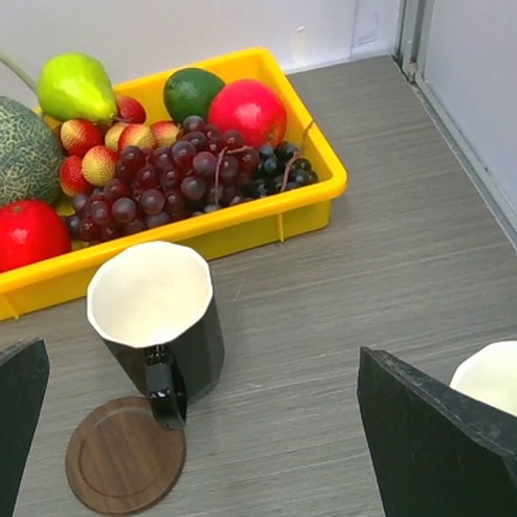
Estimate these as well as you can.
[request] On screen, must the wooden coaster near (123, 462) move down or up to reach the black mug?
a) down
b) up
[reply] b
[request] Assuming the camera doesn't move, which way should the black mug be pushed sideways so it sits in the horizontal centre of the image?
a) right
b) left
[reply] a
[request] Is the black mug wider than what fits between fingers that open to 35 millimetres?
a) Yes
b) No
[reply] a
[request] Toward which side of the image, left or right, must the wooden coaster near (123, 462) move to be horizontally centred?
a) right
b) left
[reply] a
